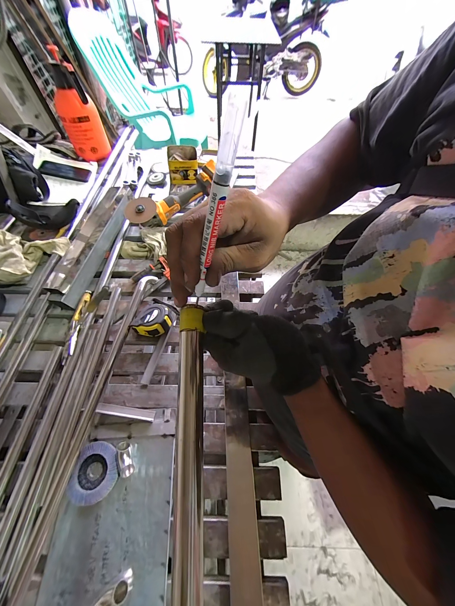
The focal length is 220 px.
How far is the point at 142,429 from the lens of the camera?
45.6cm

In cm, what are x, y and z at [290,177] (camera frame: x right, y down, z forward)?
(8.0, -16.2, 28.0)

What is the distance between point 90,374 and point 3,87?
4.294ft

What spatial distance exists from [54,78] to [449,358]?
2529mm

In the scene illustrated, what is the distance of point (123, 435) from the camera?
1.476ft

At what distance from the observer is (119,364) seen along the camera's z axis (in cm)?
53.2

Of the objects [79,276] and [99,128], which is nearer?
[79,276]

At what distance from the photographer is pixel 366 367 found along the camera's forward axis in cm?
22.6

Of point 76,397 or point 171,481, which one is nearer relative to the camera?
point 171,481

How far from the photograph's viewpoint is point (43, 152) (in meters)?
0.837

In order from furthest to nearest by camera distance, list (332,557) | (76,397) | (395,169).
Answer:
(332,557) → (76,397) → (395,169)

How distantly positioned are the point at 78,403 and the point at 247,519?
40.1 cm

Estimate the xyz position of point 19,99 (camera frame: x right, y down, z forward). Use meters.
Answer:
(-0.957, -0.937, 1.005)

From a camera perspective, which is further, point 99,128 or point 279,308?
point 99,128

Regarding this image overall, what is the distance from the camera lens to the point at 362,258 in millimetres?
228

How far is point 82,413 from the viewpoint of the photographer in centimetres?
45.8

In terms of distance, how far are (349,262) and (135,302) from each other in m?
0.515

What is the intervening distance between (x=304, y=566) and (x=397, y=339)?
4.449 feet

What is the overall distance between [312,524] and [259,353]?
1.332 metres

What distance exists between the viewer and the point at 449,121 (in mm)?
172

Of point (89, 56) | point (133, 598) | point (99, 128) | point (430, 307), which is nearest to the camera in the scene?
point (430, 307)

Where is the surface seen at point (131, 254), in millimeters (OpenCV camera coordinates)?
(-313, -158, 709)

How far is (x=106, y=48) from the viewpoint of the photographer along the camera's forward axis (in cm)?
176.7
